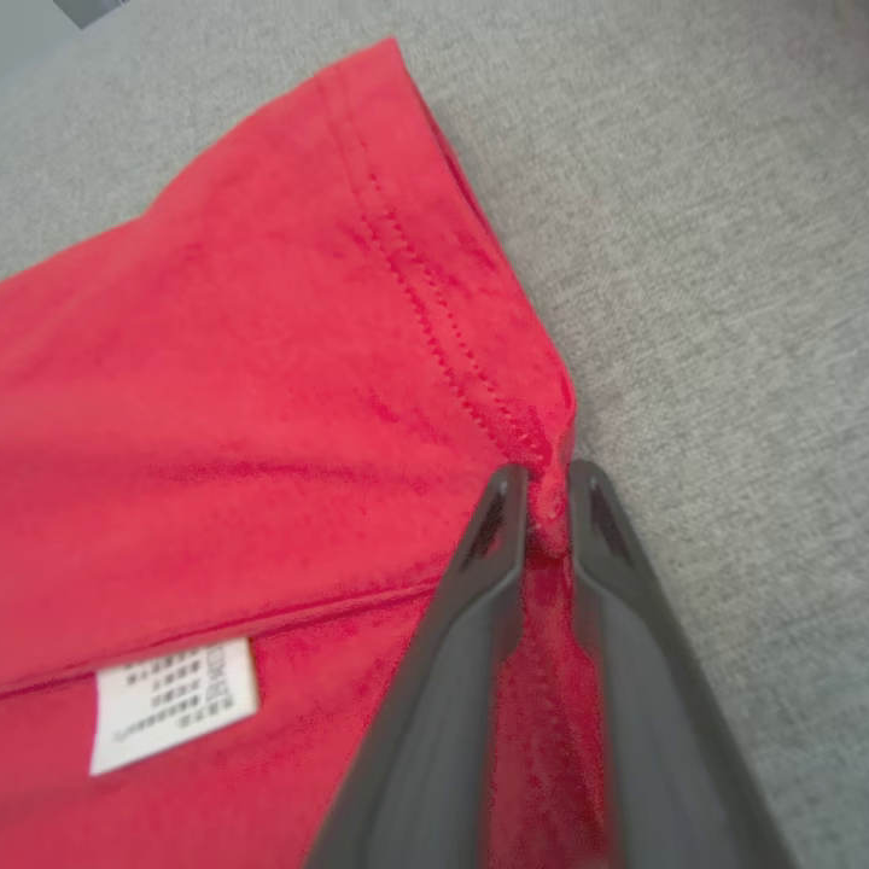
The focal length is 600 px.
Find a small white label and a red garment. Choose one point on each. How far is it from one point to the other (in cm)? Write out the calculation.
Small white label: at (174, 695), depth ~ 9.8 cm
Red garment: at (158, 456), depth ~ 11.0 cm
Gap across the image ~ 4.1 cm
Depth gap = 11.0 - 9.8 = 1.2 cm
Total distance = sqrt(gap across the image**2 + depth gap**2) = sqrt(4.1**2 + 1.2**2) = 4.3 cm
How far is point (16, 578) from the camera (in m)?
0.113
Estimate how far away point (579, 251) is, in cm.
11.4
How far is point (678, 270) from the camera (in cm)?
10.7
